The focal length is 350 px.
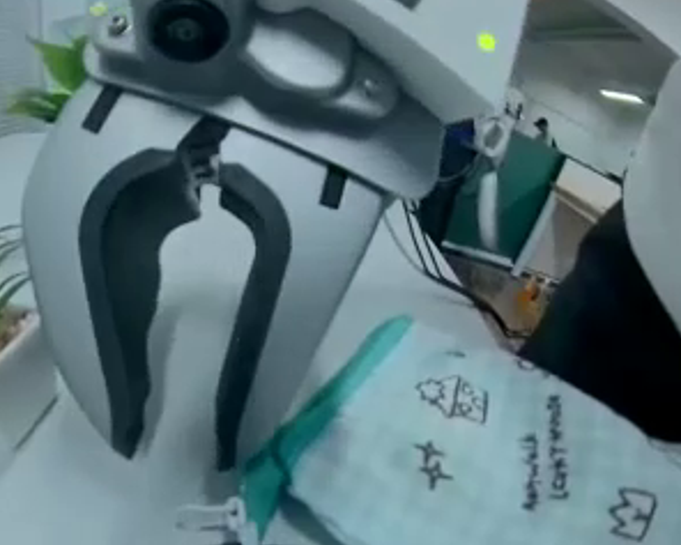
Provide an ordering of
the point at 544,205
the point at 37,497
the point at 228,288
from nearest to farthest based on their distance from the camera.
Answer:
the point at 37,497 → the point at 228,288 → the point at 544,205

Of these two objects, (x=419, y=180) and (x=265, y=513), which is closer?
(x=265, y=513)

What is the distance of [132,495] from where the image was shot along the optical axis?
0.090m

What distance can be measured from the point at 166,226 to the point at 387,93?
92 millimetres

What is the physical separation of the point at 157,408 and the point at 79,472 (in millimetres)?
44

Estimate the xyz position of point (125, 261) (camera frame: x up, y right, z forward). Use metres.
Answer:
(0.008, -0.075, 0.110)

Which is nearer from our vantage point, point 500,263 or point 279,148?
point 279,148

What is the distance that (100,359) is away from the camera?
0.300ft

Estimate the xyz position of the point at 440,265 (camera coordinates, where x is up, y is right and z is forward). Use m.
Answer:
(0.008, 0.094, 0.339)

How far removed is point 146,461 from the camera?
0.340 ft

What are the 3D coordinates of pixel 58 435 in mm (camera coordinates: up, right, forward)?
(-61, -113, 99)

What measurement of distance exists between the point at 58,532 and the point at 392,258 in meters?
0.305

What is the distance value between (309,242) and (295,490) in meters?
0.085

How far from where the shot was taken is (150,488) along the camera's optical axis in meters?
0.095

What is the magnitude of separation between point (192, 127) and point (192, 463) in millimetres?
122

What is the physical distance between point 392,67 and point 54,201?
11.7 cm

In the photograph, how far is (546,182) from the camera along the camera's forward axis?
2.045 metres

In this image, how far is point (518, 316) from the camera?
1.952 m

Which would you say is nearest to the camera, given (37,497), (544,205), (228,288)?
(37,497)

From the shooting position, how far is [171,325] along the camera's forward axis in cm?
17.9

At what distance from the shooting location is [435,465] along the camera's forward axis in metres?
0.106

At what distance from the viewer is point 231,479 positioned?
109 millimetres
